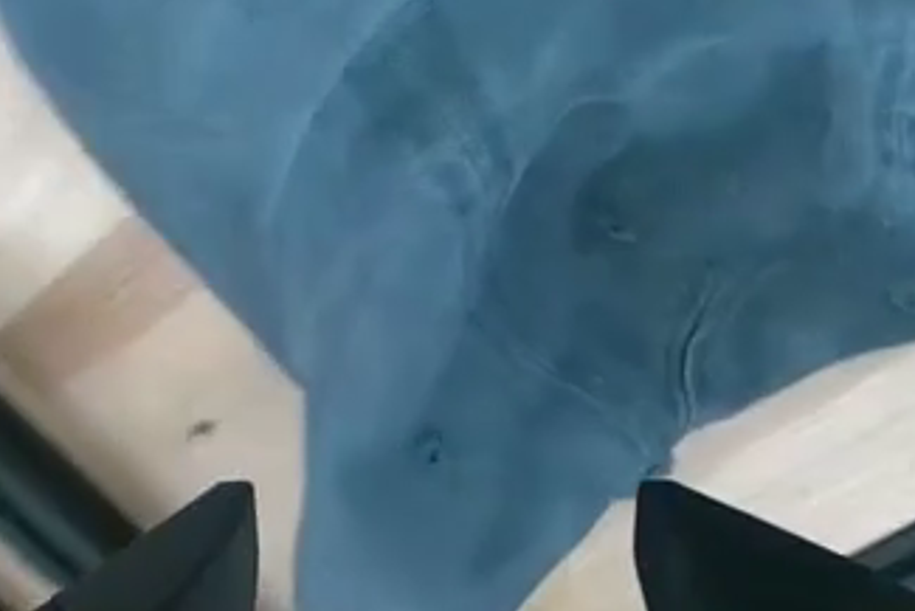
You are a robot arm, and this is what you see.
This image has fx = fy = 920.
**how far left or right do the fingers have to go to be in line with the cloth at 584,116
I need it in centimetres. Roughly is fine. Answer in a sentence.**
The left/right displacement of the cloth at 584,116 relative to the tool tip is 3 centimetres to the right.

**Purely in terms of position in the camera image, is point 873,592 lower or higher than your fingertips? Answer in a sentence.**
Point 873,592 is lower in the camera image.

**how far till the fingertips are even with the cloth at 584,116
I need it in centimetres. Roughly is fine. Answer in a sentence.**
Counting only the direction the gripper points, the cloth at 584,116 is ahead of the jaw tips by 5 centimetres.

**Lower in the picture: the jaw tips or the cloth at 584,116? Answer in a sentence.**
The jaw tips are lower in the picture.

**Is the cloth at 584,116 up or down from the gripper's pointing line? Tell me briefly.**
It's up.

